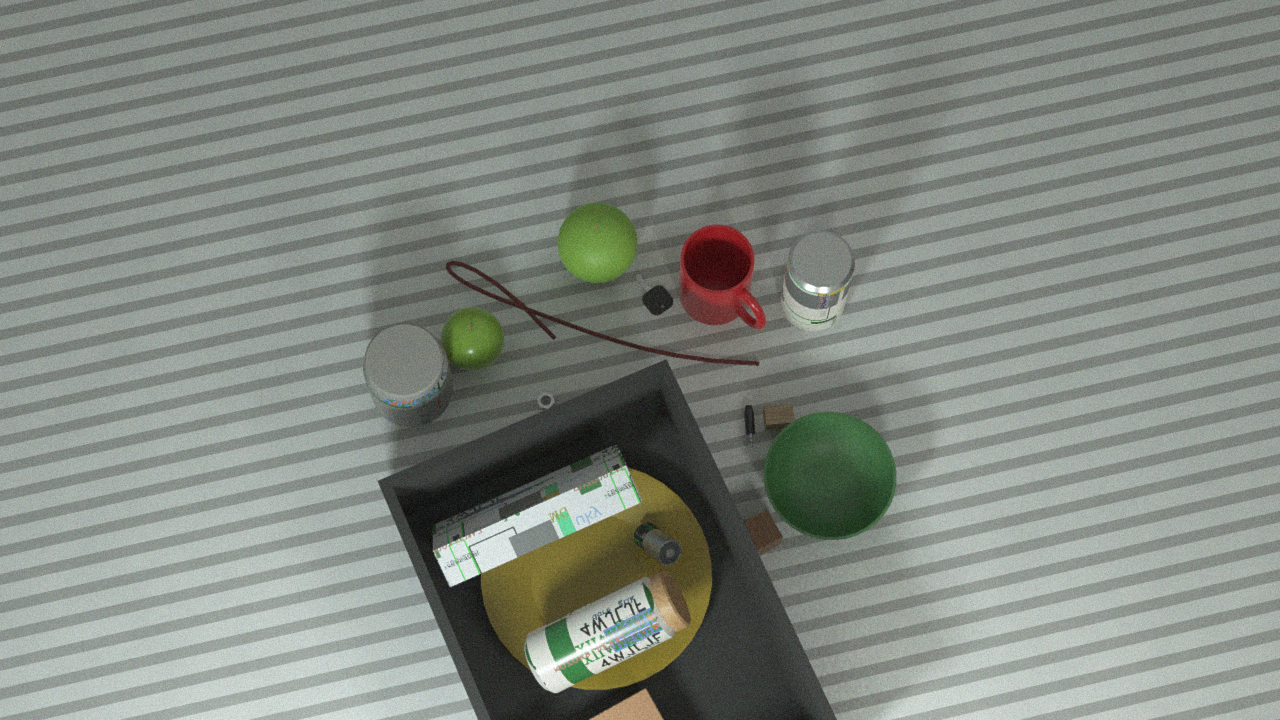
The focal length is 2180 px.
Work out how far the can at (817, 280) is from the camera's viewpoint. About 2.13 m
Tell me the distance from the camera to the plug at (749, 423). About 2.20 m
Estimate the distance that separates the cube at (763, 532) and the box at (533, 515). About 0.24 m
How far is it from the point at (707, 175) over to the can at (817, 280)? About 0.23 m
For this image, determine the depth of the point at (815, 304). About 2.16 m
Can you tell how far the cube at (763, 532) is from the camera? About 2.14 m
